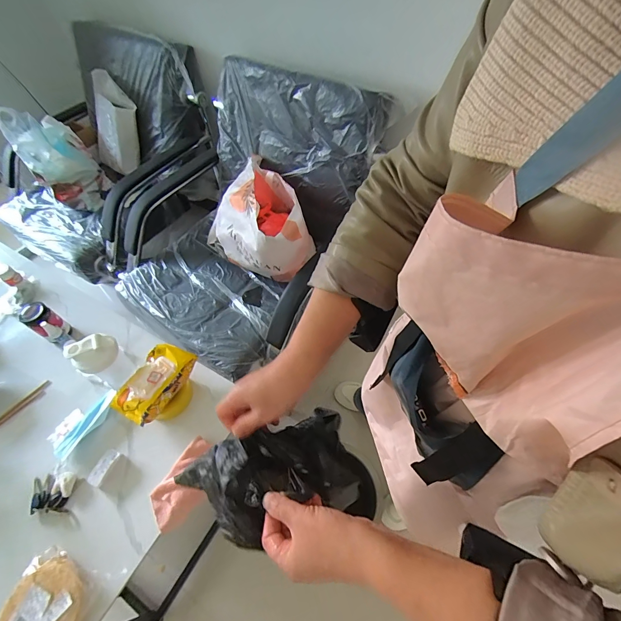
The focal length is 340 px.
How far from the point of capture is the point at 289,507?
0.31m

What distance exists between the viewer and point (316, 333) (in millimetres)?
341

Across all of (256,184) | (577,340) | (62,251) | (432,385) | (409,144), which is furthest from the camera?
(62,251)

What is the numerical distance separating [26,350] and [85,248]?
0.38 meters

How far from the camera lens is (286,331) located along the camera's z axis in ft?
2.94

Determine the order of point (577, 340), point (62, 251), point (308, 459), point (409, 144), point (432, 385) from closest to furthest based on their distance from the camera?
point (577, 340) → point (409, 144) → point (308, 459) → point (432, 385) → point (62, 251)

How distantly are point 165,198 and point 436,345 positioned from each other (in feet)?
3.62

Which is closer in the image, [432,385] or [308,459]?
[308,459]

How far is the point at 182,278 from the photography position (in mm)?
1097

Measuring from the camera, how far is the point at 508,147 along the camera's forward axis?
7.96 inches

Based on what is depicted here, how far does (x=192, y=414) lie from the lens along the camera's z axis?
81.7cm

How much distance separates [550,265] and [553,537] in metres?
0.20

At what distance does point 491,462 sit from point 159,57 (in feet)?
4.67

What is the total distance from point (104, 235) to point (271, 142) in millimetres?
714

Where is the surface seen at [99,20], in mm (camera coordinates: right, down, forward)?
(-729, -1001, 1163)

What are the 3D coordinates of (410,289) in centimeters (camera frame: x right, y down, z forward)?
(6.9, -1.5, 23.5)

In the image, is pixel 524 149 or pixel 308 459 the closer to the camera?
pixel 524 149

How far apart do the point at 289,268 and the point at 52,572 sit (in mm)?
806

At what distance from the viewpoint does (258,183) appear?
0.97 m

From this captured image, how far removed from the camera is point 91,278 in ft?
3.95

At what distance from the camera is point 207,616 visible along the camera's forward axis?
39.22 inches

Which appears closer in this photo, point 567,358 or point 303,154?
point 567,358

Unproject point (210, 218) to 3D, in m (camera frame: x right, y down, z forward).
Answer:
(-0.377, -0.348, 1.270)
